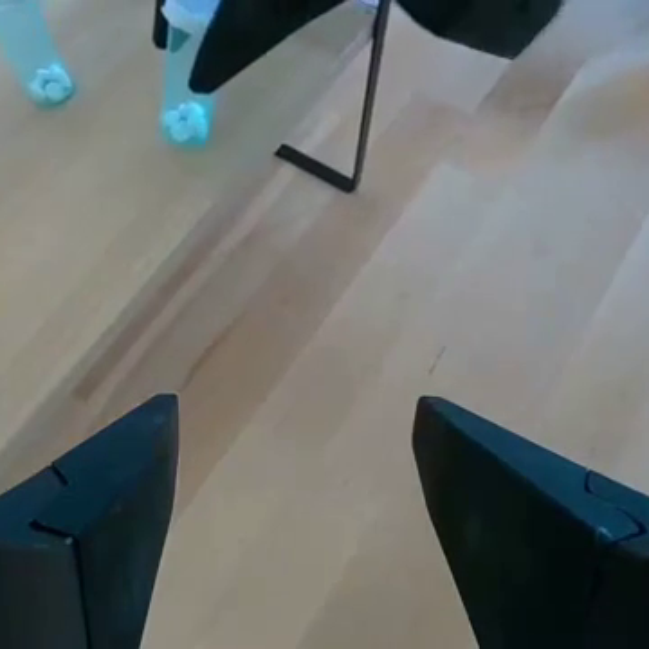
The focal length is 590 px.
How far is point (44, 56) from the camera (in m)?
0.269
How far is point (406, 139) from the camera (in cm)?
44.1
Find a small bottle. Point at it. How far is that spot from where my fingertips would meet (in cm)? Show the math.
Where the fingertips would meet: pixel (297, 431), depth ≈ 11.0 cm
Small bottle: pixel (54, 80), depth ≈ 27.8 cm
Forward = object depth − fingertip depth = 27.8 − 11.0 = 16.8 cm
Right of the fingertips ≈ -10.1 cm
Down from the fingertips ≈ -13.9 cm
Total distance = √(forward² + right² + down²) = √(16.8² + (-10.1)² + (-13.9)²) = 24.0 cm
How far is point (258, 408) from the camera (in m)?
0.368
